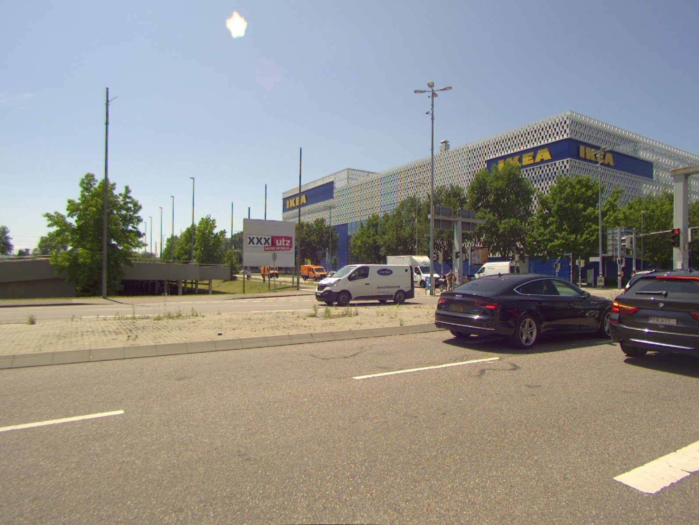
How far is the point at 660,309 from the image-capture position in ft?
21.3

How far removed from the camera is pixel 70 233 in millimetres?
26450

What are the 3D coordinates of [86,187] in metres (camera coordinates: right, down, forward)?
(-17.38, -4.80, 27.79)

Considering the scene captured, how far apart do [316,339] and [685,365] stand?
5988mm

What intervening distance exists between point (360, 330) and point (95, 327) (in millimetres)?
5575

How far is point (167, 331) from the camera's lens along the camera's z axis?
323 inches

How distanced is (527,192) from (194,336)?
2785 inches

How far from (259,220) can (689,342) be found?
3667 centimetres

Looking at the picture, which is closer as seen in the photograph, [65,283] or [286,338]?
[286,338]

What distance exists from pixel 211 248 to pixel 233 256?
12.4 meters

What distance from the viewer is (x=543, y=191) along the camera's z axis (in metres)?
65.4

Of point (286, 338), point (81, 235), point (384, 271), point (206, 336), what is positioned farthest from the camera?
point (81, 235)

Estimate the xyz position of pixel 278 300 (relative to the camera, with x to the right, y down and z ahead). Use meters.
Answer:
(-3.51, 1.83, 21.24)

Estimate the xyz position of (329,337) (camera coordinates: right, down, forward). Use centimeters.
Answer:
(-42, 149, 894)

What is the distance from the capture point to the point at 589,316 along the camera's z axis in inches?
281

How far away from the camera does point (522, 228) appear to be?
66.3 meters

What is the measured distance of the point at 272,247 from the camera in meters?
40.4

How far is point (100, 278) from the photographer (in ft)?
78.4

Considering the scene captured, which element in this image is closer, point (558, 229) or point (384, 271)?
point (384, 271)

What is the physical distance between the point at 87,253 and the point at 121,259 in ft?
18.5

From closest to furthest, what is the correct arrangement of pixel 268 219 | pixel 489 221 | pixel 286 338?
pixel 286 338 → pixel 268 219 → pixel 489 221

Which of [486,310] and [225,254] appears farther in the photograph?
[225,254]

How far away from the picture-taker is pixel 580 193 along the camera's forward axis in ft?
202
